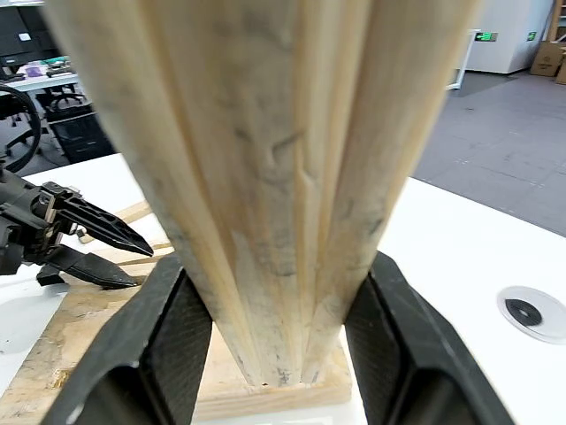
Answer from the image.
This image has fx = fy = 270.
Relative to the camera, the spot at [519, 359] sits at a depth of 0.203m.
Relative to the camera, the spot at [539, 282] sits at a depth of 0.256m.
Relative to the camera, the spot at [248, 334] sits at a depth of 0.083m.
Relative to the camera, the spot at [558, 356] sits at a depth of 0.202m.
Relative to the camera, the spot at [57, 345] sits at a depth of 0.217m.
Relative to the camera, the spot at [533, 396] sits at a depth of 0.182m.
